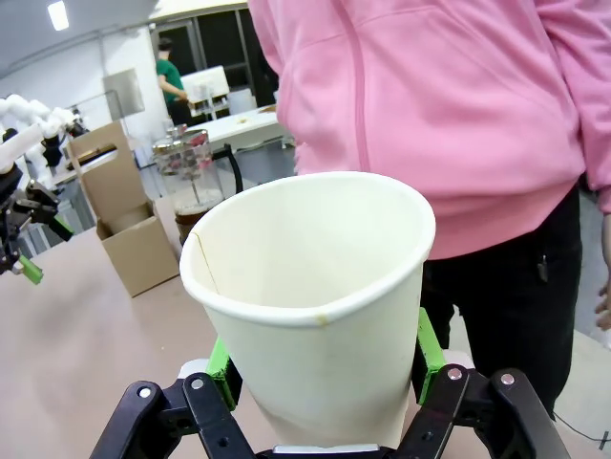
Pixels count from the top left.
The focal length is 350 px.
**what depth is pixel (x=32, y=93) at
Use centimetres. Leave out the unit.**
404.1

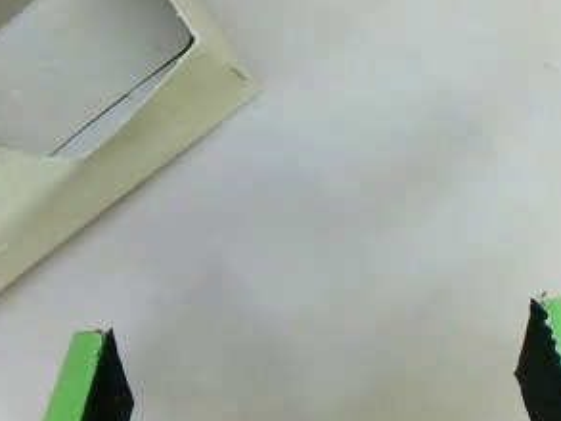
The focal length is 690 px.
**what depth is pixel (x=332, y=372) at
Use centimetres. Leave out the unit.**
24.1

